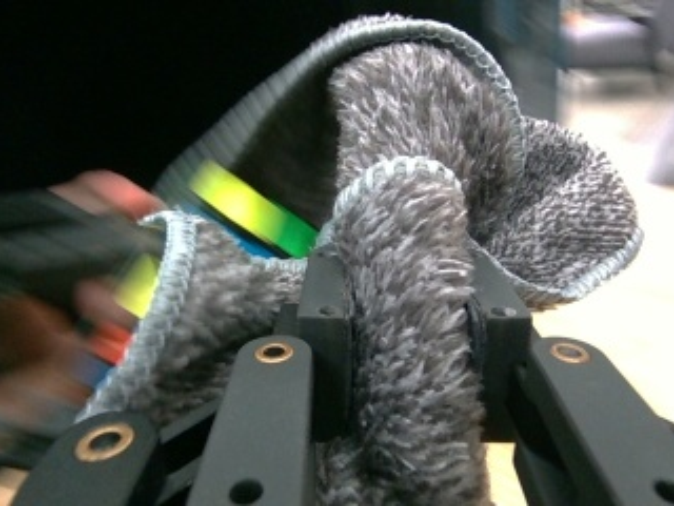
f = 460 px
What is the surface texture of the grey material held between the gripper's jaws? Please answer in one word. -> Fluffy
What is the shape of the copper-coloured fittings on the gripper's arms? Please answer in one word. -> Round
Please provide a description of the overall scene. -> A black gripper holds a fluffy grey cloth with a pale stitched edge. On the left, a blurred dark object with brightly coloured patches appears near the cloth. The upper left of the background is very dark, while the right side is bright and out of focus.
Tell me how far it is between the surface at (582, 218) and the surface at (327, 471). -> 8.4 cm
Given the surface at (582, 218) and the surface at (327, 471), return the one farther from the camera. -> the surface at (582, 218)
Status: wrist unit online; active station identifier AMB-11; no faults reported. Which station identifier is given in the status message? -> AMB-11
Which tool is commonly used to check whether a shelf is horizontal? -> A spirit level
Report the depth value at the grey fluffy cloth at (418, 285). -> 7.7 cm
